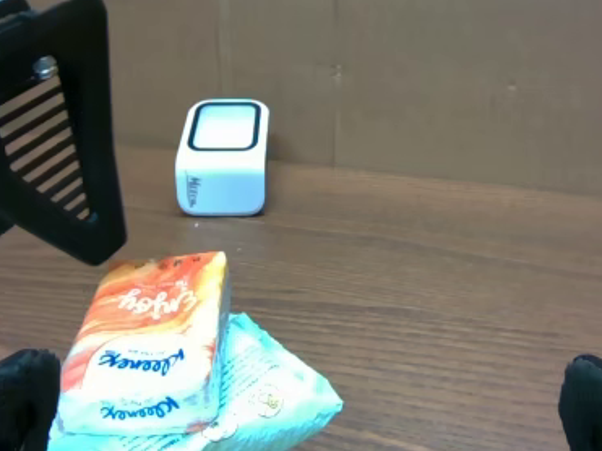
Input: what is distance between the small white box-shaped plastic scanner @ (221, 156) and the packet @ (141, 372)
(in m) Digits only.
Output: 0.362
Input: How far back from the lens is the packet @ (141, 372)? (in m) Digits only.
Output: 0.174
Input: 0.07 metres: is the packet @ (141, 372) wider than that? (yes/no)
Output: no
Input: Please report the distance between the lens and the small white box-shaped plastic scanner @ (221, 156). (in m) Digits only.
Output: 0.522
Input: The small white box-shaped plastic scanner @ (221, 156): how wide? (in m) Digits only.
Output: 0.087
